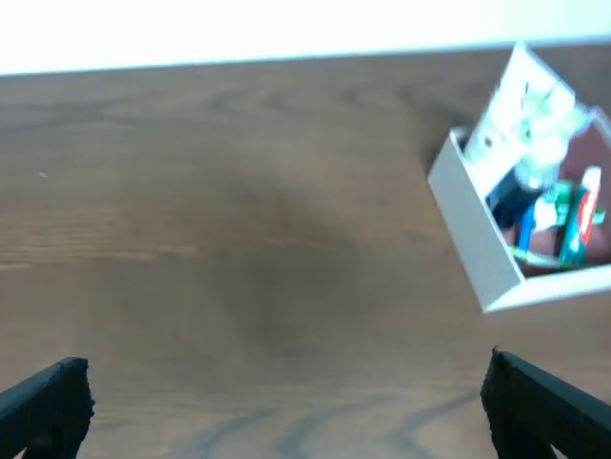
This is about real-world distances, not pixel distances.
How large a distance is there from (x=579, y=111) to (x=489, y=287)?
19.2 cm

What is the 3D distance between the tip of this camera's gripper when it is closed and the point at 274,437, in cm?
35.5

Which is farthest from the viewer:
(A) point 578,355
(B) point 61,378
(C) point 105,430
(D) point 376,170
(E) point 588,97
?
(E) point 588,97

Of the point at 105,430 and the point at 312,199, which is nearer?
the point at 105,430

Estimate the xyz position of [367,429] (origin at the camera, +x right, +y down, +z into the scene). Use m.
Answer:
(0.061, 0.198, 0.413)

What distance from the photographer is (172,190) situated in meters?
0.542

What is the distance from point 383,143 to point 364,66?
0.159 meters

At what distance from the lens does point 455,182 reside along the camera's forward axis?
49.2 centimetres

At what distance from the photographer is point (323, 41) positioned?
0.658 metres

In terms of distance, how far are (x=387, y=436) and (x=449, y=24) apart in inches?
23.59

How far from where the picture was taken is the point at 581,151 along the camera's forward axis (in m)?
0.538

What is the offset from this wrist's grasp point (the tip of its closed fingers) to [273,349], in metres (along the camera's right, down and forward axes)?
(-0.029, 0.096, 0.352)

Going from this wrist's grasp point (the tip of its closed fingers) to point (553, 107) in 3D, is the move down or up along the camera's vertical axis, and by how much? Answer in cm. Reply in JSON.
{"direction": "up", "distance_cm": 13.8}

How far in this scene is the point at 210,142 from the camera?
0.584 meters

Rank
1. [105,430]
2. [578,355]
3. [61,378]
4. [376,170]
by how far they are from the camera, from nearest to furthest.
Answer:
1. [61,378]
2. [105,430]
3. [578,355]
4. [376,170]

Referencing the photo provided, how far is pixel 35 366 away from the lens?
42.5cm

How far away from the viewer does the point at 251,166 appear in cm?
56.6

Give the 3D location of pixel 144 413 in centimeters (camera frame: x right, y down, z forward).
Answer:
(-16.4, 18.7, 40.9)

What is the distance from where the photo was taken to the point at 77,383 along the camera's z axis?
9.3 centimetres

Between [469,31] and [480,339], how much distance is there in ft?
1.621

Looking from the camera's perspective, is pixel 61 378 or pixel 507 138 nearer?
pixel 61 378

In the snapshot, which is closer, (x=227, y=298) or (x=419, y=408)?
(x=419, y=408)

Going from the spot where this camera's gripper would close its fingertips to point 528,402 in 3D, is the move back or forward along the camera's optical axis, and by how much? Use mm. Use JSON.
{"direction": "back", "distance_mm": 17}

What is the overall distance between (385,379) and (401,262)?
0.139 m

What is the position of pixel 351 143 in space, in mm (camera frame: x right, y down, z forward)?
(65, -122, 591)

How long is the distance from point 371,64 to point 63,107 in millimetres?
487

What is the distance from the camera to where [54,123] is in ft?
1.947
